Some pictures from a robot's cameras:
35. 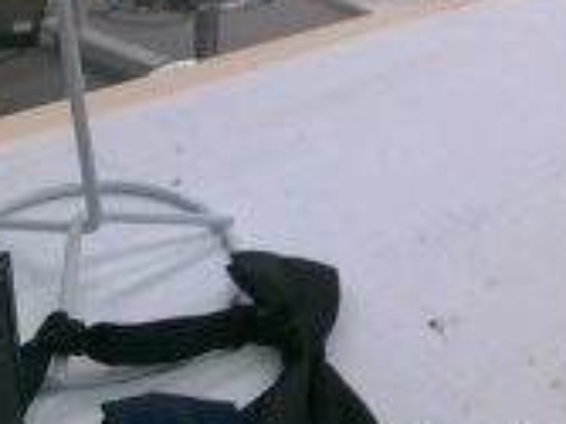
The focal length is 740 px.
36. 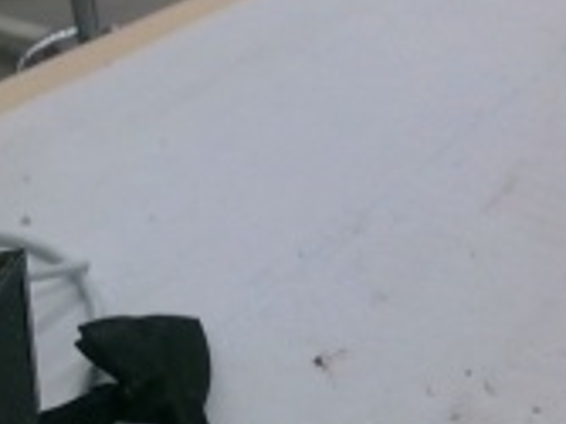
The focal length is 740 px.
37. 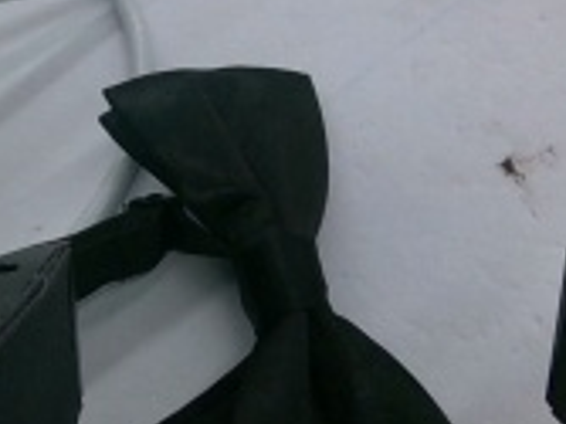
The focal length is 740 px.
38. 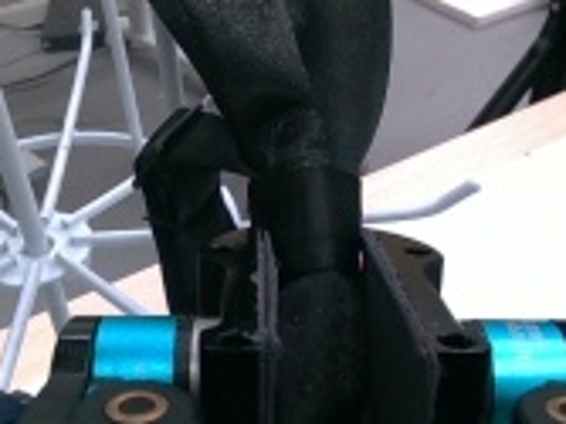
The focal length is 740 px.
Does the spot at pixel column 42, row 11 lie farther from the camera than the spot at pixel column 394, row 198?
yes

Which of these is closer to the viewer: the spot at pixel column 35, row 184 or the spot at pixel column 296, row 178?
spot at pixel column 296, row 178

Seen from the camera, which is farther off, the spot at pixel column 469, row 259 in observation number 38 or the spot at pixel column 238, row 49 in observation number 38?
spot at pixel column 469, row 259 in observation number 38

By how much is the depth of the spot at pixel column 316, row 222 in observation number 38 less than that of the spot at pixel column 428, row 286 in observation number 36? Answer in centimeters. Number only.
20.5

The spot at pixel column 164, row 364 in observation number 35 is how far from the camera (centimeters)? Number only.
27.4

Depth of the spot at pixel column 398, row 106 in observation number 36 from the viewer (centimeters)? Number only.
40.1

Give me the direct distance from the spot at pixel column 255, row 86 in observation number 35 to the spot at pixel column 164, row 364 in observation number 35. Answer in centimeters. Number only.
24.7

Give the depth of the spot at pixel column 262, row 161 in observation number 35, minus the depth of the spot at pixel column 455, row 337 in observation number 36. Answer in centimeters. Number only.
12.7

